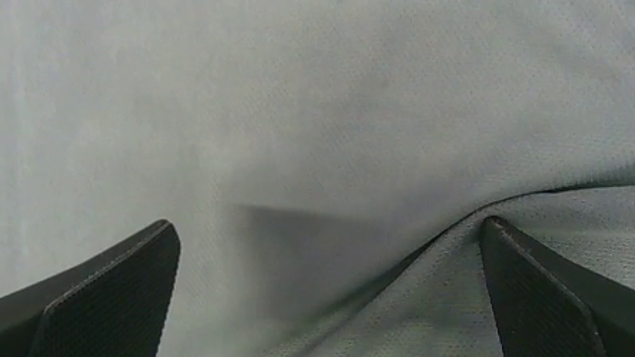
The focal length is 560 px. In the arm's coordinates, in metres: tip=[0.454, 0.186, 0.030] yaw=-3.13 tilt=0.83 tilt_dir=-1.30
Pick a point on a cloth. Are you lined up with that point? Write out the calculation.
Cloth: at (318, 40)
Where the gripper would land if it went straight down: (339, 223)
Gap right in the picture ≈ -0.005 m
Gap up in the picture ≈ 0.052 m
Picture right, in the arm's axes = (cos(yaw), sin(yaw)) = (cos(-3.13), sin(-3.13)) = (-1.000, -0.012)
Picture up, in the arm's axes = (-sin(yaw), cos(yaw)) = (0.012, -1.000)
Move = gap right × picture right + gap up × picture up = -0.005 × (-1.000, -0.012) + 0.052 × (0.012, -1.000) = (0.006, -0.052) m
Goal = tip + move = (0.454, 0.186) + (0.006, -0.052) = (0.460, 0.134) m
Distance to move = √(0.006² + (-0.052)²) = 0.052 m
Lined up (within 0.02 m)? 0.052 ≥ 0.02, so no
